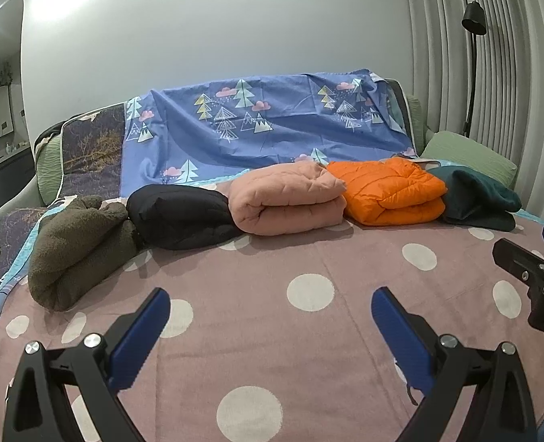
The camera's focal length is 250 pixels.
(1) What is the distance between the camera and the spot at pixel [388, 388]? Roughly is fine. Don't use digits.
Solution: two hundred seven millimetres
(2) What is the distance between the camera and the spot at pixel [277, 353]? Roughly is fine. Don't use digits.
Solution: two hundred sixty-eight millimetres
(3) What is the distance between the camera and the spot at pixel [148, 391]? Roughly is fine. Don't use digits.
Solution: two hundred sixteen millimetres
